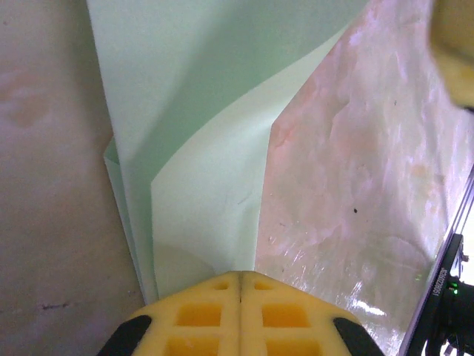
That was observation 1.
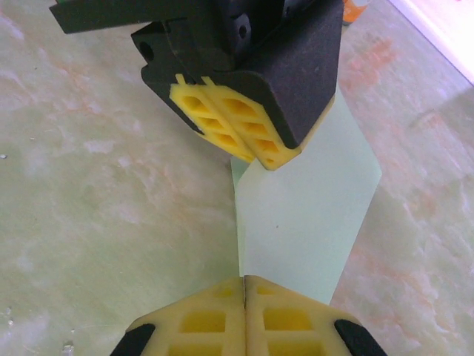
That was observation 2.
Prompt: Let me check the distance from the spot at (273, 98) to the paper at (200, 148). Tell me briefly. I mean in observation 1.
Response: About 1.5 in apart.

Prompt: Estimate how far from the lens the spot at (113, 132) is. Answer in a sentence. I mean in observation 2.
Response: That's 6.1 in.

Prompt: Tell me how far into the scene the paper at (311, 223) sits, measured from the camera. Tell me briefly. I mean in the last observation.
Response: 6.8 in, roughly.

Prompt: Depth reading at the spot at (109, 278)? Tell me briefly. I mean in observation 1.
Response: Roughly 2.7 in.

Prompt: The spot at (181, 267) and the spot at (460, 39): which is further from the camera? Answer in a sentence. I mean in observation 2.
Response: The spot at (460, 39) is the farther one.

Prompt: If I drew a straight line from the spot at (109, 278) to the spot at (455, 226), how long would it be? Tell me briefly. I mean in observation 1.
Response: Best guess: 17.8 in.

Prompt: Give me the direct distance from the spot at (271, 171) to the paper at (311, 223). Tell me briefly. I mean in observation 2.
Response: About 1.8 in apart.

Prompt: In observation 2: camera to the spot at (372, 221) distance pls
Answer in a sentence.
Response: Its depth is about 8.4 in.

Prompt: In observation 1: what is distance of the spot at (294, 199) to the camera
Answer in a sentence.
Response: It's roughly 4.7 in from the lens.

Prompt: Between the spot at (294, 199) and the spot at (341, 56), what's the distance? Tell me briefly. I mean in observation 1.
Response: 2.9 in or so.

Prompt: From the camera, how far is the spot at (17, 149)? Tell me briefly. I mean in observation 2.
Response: About 5.1 in from the camera.

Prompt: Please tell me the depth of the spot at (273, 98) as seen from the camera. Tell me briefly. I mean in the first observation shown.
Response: Maybe 4.1 in.

